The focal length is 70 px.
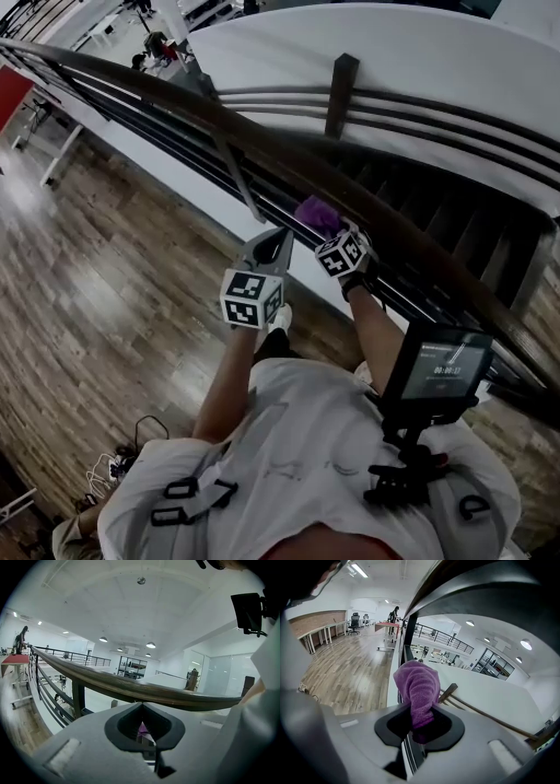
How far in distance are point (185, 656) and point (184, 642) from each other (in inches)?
27.57

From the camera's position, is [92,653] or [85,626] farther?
[92,653]

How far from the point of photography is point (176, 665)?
3142 mm

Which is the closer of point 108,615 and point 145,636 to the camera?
point 108,615

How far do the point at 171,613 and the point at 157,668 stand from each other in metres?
5.584

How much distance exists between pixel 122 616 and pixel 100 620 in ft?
5.554

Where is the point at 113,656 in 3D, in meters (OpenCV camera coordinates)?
(-3.227, -1.701, 7.589)

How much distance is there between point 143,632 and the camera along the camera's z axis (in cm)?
421.2

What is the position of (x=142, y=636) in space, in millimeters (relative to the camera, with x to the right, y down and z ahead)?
(132, -2592, 4681)

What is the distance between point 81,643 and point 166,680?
24.385ft

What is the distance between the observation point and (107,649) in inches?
259.14

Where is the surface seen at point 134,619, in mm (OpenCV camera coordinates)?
(-364, -2797, 3142)

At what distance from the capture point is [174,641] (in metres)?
3.096

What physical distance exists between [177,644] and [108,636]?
18.887 ft

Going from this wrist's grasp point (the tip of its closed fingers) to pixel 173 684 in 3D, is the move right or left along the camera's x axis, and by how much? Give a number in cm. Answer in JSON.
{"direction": "right", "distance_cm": 87.5}

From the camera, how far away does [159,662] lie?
716.2 centimetres

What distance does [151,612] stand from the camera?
7.961 feet

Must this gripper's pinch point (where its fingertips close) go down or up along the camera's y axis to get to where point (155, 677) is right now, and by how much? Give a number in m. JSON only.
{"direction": "down", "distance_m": 0.141}

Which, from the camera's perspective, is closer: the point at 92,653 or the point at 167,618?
the point at 167,618

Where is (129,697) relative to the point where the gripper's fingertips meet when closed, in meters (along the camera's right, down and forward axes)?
(-0.043, 0.030, 0.082)

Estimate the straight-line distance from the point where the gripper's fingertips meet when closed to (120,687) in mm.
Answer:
104

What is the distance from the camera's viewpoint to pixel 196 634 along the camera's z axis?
4.543ft

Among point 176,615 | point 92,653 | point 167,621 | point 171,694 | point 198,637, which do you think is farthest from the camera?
point 92,653

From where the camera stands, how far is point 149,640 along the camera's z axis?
16.999ft

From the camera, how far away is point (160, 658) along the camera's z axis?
691.5 cm

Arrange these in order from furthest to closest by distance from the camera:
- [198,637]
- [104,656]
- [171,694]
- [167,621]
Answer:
[104,656]
[167,621]
[198,637]
[171,694]

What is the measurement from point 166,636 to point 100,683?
4811mm
